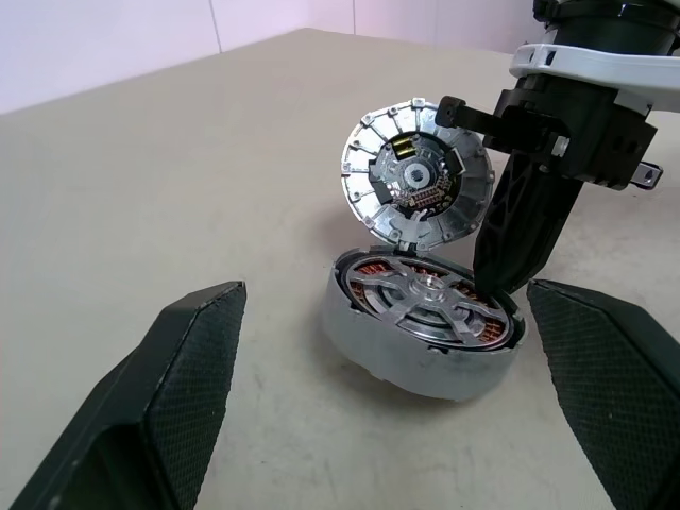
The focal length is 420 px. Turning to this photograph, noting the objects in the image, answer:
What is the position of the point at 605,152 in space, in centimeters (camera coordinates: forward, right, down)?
(16.5, 10.5, -4.2)

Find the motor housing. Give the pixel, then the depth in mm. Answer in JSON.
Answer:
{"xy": [404, 356], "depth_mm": 162}

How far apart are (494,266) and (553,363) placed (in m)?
0.105

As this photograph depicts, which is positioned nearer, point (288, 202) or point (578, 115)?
point (578, 115)

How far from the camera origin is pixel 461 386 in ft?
0.536

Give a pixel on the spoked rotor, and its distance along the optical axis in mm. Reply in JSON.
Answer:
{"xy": [430, 303], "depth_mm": 184}

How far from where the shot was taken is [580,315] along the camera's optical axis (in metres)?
0.081

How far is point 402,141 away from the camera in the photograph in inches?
8.51

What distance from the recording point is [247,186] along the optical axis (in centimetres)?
33.4

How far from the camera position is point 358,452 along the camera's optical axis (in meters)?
0.167

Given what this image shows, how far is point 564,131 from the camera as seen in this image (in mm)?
167

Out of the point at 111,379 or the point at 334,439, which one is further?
the point at 334,439

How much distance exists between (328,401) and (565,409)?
0.114 metres

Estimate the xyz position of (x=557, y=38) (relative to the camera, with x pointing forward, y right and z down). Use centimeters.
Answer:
(16.8, 8.8, -8.9)

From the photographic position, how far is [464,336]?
168mm

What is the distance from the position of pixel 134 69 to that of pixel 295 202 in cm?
50.7

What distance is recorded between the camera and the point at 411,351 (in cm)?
16.0

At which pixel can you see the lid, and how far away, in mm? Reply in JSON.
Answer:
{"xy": [417, 177], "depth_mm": 219}

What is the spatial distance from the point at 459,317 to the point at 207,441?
0.418ft

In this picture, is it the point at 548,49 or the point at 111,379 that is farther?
the point at 548,49
